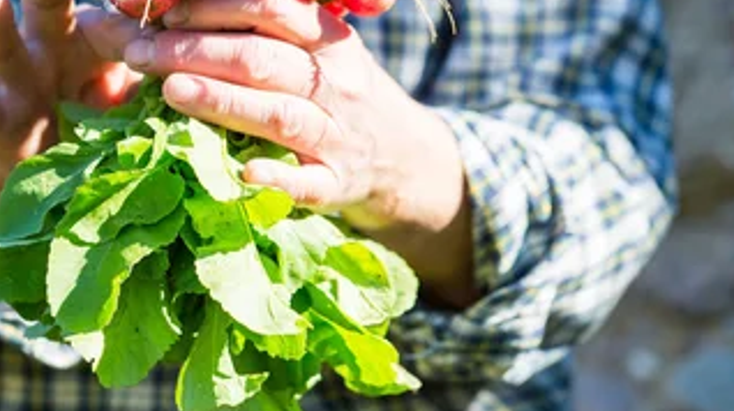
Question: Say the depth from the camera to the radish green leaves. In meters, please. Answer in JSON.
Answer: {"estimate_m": 1.100}

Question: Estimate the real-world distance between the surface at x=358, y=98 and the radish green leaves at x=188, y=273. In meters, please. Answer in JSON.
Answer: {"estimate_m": 0.114}

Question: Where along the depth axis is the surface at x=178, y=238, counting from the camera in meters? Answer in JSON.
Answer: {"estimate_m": 1.113}

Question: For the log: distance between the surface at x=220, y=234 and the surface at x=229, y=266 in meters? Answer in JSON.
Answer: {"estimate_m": 0.016}

